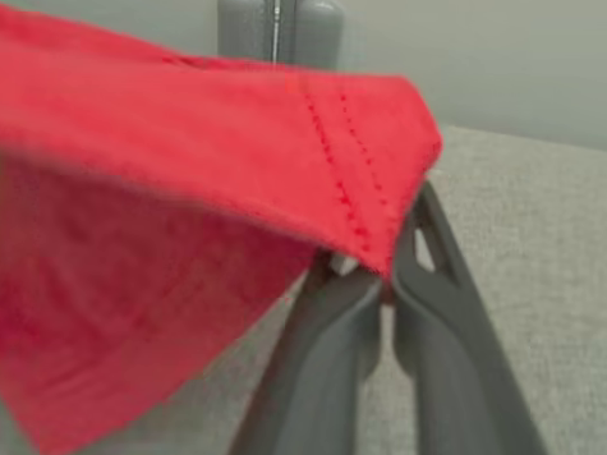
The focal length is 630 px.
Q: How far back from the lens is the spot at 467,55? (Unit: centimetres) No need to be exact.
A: 54
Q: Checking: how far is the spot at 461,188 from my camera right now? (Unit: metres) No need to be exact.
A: 0.26
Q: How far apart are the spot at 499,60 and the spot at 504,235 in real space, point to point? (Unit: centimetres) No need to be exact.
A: 35
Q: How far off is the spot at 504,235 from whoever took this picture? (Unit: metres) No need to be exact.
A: 0.24
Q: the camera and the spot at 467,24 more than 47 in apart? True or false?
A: False.
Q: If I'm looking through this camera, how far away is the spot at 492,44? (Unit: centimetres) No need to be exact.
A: 53
